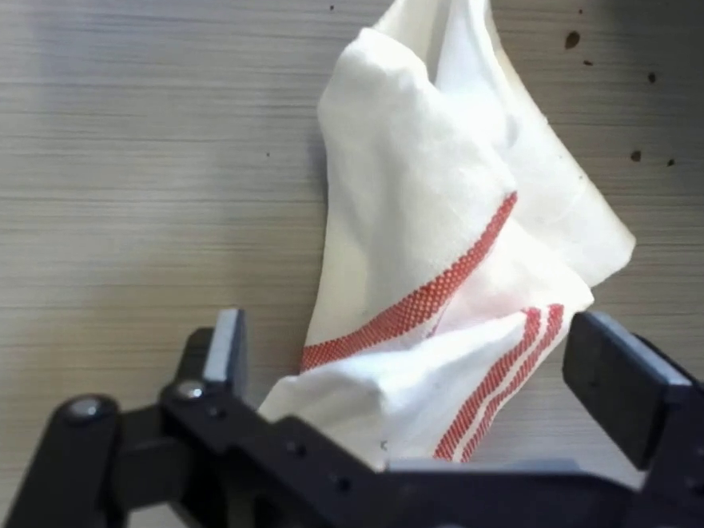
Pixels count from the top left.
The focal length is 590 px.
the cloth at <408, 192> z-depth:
173 millimeters
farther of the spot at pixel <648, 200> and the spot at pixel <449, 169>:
The spot at pixel <648, 200>
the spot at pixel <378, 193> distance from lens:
183 millimeters
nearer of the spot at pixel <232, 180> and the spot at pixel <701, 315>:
The spot at pixel <232, 180>
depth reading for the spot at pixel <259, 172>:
222 millimeters
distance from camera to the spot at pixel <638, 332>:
272 millimeters
